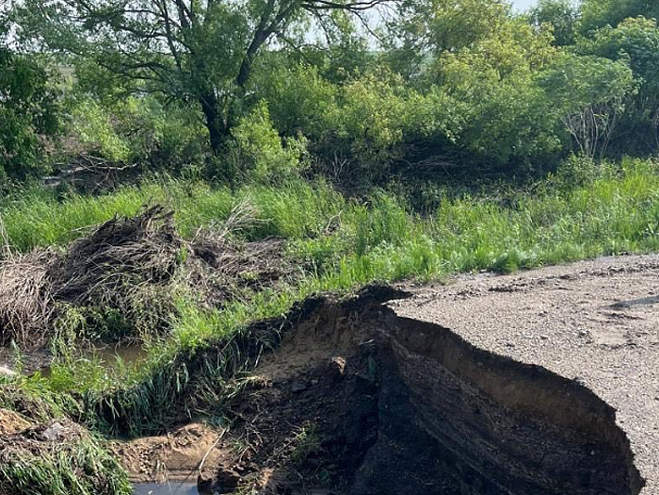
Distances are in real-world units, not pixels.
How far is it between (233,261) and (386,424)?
16.0 feet

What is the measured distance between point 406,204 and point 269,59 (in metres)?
5.78

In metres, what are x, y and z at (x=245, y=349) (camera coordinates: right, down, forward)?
(-0.84, 1.02, 7.44)

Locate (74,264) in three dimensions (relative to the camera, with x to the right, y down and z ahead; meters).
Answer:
(-3.38, 0.22, 9.81)

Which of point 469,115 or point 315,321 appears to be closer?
point 315,321

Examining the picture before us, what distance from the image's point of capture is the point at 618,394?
4.22 m

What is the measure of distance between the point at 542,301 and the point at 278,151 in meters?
8.60

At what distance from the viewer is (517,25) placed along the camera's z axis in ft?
52.0

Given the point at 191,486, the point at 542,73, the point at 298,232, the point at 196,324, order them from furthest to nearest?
the point at 542,73, the point at 298,232, the point at 196,324, the point at 191,486

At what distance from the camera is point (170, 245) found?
9.93 meters

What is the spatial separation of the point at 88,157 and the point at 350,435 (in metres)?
12.1

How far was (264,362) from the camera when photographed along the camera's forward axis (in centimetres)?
731

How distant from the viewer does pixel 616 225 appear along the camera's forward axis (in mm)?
7893

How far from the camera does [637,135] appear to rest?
1408 cm

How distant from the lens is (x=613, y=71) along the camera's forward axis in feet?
40.6

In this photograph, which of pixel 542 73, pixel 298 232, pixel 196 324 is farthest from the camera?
pixel 542 73

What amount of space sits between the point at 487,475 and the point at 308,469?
1767 mm

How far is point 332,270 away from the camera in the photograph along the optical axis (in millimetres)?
9033

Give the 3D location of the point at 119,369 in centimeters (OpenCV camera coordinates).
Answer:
(-228, 132, 802)

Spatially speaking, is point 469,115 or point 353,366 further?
point 469,115

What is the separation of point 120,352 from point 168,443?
7.89 feet

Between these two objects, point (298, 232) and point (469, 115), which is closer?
point (298, 232)

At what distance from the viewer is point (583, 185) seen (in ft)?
37.3
